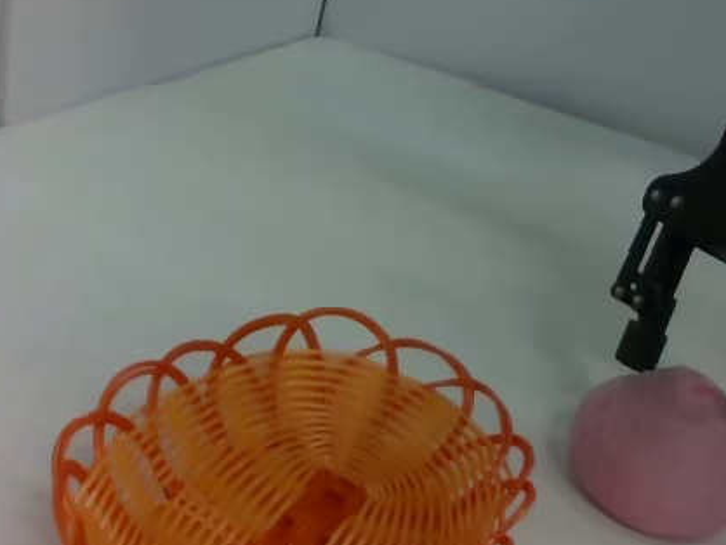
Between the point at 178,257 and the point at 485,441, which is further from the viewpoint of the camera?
the point at 178,257

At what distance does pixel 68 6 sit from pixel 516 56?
38.7cm

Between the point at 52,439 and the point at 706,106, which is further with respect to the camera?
the point at 706,106

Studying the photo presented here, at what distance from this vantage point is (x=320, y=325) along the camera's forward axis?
0.466 meters

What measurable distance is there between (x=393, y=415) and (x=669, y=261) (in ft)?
0.396

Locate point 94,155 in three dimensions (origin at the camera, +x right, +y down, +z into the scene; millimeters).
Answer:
(-146, -64, 568)

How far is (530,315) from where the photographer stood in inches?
20.53

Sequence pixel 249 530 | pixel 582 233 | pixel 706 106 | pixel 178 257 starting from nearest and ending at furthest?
1. pixel 249 530
2. pixel 178 257
3. pixel 582 233
4. pixel 706 106

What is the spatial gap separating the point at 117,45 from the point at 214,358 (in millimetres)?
310

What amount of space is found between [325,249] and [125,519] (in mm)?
240

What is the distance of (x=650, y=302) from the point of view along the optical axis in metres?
0.413

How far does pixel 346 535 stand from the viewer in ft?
1.116

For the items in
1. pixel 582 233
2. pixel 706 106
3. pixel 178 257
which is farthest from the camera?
pixel 706 106

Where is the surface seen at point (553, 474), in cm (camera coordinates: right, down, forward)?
(7.2, 7.8, 41.0)

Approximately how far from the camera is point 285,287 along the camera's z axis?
0.491m

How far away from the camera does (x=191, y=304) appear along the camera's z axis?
0.457 meters

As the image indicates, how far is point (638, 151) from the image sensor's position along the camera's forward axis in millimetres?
784

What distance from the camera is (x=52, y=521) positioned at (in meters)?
0.327

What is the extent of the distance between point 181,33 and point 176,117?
0.236 feet

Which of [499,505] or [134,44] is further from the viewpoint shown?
[134,44]

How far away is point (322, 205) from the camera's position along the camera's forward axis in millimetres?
580

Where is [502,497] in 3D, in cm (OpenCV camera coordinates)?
(4.5, 7.4, 34.9)

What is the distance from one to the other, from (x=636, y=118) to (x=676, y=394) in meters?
0.481
